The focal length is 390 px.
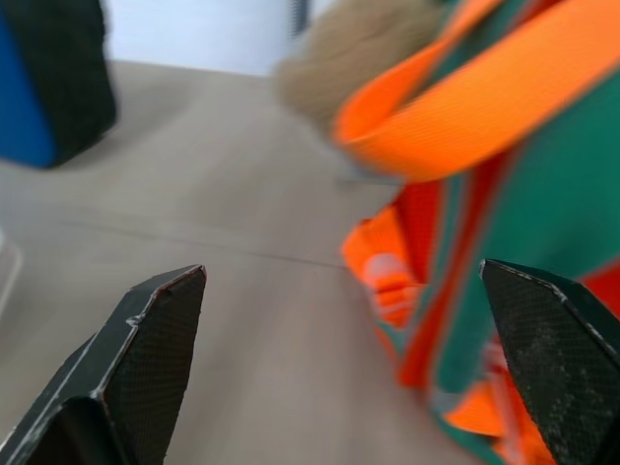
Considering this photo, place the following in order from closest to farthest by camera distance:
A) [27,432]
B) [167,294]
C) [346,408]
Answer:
[27,432] < [167,294] < [346,408]

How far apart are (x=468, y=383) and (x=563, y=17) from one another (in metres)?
0.132

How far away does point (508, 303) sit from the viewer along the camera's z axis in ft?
0.299

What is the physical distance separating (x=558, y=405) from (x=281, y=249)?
0.253 m

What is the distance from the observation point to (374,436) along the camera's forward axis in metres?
0.205

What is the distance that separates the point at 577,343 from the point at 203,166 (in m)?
0.388

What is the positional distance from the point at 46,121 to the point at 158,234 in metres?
0.138

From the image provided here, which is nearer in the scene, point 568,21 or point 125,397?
point 125,397

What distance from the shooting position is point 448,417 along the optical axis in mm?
168

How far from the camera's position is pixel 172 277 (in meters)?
0.086

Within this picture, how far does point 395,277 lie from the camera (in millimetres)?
246

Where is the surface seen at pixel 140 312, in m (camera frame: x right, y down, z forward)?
(-0.031, 0.014, 0.070)

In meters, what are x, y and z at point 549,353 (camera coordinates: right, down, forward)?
(0.047, 0.024, 0.075)

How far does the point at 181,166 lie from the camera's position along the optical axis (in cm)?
41.0

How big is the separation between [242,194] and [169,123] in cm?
18.1

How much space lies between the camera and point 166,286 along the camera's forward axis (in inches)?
3.14

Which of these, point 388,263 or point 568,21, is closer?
point 568,21

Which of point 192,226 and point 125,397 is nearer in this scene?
point 125,397

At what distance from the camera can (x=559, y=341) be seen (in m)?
0.073

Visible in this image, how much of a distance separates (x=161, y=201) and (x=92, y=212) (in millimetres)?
60

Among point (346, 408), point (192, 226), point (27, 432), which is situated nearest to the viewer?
point (27, 432)

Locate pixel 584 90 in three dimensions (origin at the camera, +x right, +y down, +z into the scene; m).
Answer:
(0.062, -0.032, 0.088)

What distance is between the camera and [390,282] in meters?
0.244
